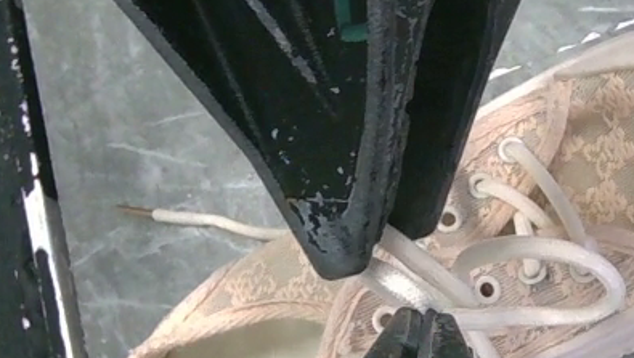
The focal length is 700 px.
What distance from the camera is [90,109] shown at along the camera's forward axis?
14.03 inches

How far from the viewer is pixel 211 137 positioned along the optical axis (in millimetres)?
327

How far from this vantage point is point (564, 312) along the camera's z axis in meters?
0.201

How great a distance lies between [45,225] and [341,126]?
263 millimetres

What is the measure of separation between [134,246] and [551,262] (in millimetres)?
194

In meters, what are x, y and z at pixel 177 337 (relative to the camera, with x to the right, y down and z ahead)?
(-0.042, 0.049, 0.221)

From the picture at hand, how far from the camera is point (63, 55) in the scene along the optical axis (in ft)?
1.216

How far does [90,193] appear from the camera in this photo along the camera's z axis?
34.5 cm

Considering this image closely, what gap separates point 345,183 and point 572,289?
0.113 meters

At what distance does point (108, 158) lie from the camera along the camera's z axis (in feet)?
1.133

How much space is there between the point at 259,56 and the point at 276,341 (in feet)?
0.439

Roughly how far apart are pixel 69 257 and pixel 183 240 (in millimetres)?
58

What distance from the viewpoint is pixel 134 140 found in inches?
13.48

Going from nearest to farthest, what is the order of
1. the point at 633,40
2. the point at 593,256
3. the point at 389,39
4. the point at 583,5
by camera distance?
the point at 389,39 → the point at 593,256 → the point at 633,40 → the point at 583,5

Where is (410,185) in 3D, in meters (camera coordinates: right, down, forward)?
(0.020, 0.001, 0.149)

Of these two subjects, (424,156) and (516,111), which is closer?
(424,156)

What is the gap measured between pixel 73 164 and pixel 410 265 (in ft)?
0.777

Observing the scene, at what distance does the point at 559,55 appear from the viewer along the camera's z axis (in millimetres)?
274

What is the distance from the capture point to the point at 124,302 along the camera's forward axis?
1.060 ft

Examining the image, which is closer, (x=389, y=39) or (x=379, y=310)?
(x=389, y=39)

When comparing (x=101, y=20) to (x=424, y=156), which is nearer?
(x=424, y=156)

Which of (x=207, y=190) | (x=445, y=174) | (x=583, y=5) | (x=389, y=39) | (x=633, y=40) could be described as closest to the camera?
(x=389, y=39)

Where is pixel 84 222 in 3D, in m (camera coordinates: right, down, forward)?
(-0.103, 0.021, 0.342)
